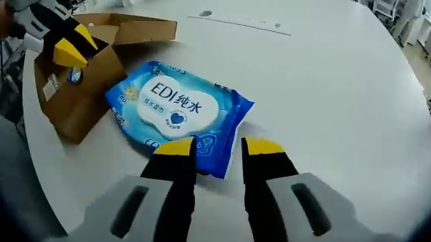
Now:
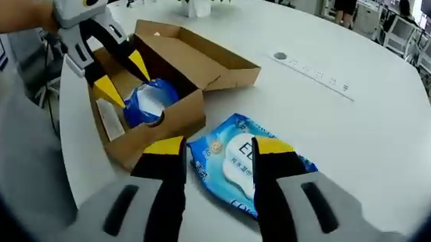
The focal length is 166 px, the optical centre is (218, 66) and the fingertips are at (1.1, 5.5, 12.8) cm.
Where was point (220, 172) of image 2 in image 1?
[136, 115]
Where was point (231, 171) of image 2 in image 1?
[145, 112]
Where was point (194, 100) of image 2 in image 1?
[108, 57]
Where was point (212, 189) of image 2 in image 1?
[130, 133]
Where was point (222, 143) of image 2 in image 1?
[138, 89]
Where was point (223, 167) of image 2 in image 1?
[138, 109]
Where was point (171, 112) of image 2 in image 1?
[88, 68]
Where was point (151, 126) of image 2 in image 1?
[76, 84]
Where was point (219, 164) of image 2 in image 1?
[134, 108]
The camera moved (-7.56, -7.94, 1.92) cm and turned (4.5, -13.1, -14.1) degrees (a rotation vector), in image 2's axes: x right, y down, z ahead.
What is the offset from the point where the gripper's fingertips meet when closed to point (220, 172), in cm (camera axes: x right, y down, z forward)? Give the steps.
In image 1: (136, 115)
Lens distortion: too large to triangulate
Depth by eye ~ 17.7 cm
Right of the camera ~ 0.3 cm
Down from the camera ~ 13.4 cm
From the fingertips = (right, down, depth) - fingertips = (0.3, 13.4, 17.7) - (1.1, 5.5, 12.8) = (-0.8, 7.9, 4.9) cm
Would closing now pinch that exact spot? no
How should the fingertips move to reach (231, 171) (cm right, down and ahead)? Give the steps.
In image 1: (145, 112)
Lens distortion: too large to triangulate
Depth by eye ~ 17.5 cm
Right of the camera ~ 1.6 cm
Down from the camera ~ 13.2 cm
From the fingertips = (right, down, depth) - fingertips = (1.6, 13.2, 17.5) - (1.1, 5.5, 12.8) = (0.5, 7.7, 4.7) cm
Would closing now pinch that exact spot? no
